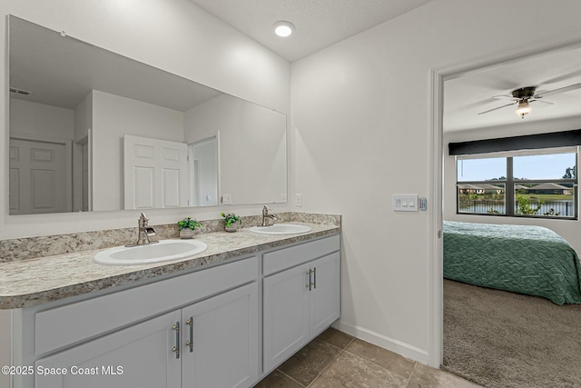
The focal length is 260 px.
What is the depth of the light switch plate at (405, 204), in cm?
188.3
